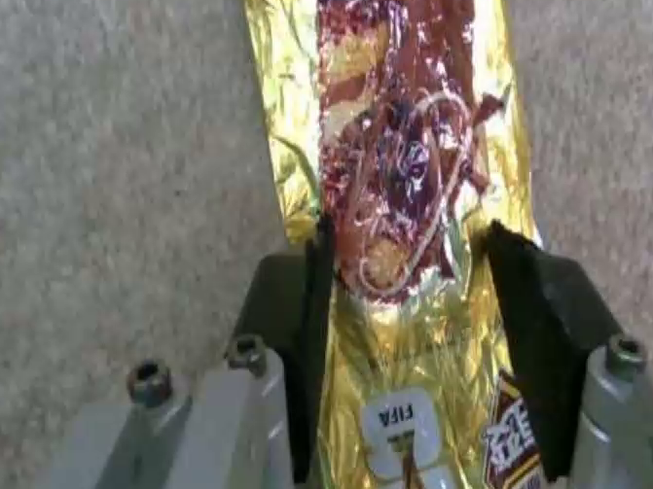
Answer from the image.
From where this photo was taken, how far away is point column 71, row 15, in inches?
5.5 in

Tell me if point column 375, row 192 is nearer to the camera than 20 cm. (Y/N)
Y

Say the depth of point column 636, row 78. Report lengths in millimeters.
153 mm

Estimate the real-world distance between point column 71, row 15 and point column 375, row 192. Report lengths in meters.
0.091 m

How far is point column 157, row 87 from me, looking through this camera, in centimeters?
14.0 cm

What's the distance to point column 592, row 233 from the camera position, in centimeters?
14.5 cm

